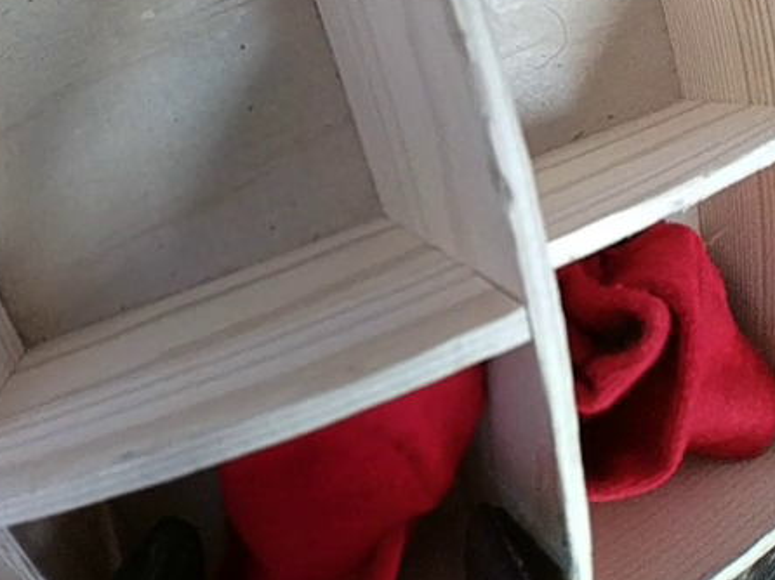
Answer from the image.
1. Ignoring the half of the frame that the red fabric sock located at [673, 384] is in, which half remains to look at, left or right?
left
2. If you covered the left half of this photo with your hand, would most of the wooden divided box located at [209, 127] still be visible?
no
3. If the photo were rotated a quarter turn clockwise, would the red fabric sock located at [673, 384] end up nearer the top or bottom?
bottom
